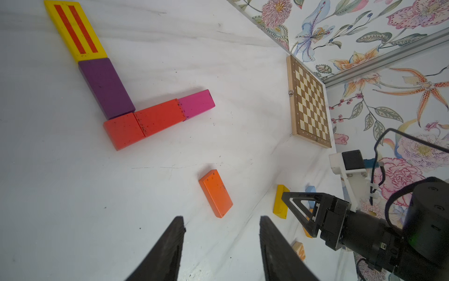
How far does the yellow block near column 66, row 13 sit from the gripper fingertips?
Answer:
23.7 cm
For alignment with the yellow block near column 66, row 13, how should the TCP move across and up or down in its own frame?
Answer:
left: 15.7 cm / up: 12.1 cm
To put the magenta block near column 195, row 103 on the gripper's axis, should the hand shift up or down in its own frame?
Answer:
up
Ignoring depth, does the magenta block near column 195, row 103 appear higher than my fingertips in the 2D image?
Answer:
yes
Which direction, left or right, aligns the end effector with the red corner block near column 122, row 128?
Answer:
left
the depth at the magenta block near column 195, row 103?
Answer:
23.4 cm
